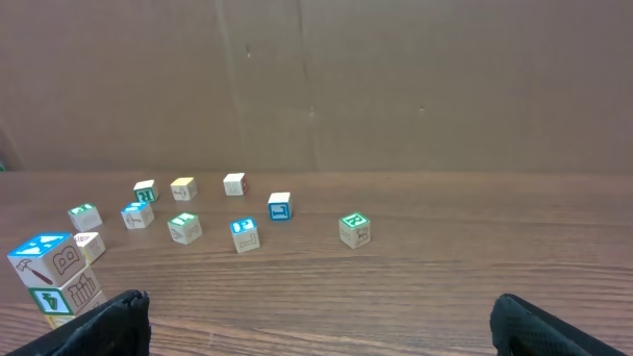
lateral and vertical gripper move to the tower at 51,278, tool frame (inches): left: 8.8, then down: 4.3
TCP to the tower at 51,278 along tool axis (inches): 5.5
